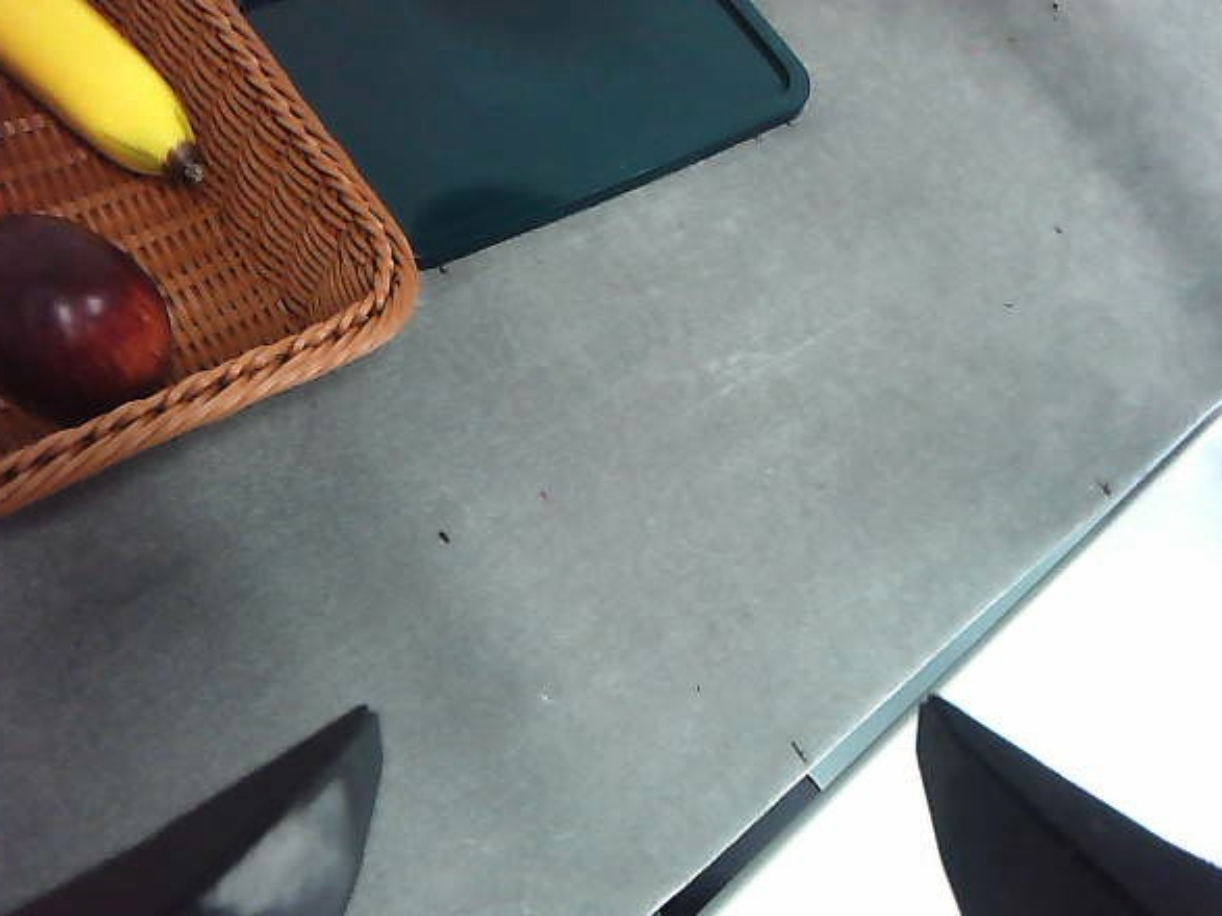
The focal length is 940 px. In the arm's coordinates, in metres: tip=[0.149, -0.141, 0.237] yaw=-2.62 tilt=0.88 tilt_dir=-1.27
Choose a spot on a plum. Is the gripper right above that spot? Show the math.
Plum: at (65, 317)
Spot straight below the gripper: (489, 898)
Gap right in the picture ~ -0.144 m
Gap up in the picture ~ 0.149 m
Picture right, in the arm's axes = (cos(yaw), sin(yaw)) = (cos(-2.62), sin(-2.62)) = (-0.867, -0.498)
Picture up, in the arm's axes = (-sin(yaw), cos(yaw)) = (0.498, -0.867)
Move = gap right * picture right + gap up * picture up = -0.144 * (-0.867, -0.498) + 0.149 * (0.498, -0.867) = (0.199, -0.057) m
Goal = tip + move = (0.149, -0.141) + (0.199, -0.057) = (0.348, -0.198) m
Distance to move = sqrt(0.199**2 + (-0.057)**2) = 0.207 m
Lined up (within 0.02 m)? 0.207 >= 0.02, so no
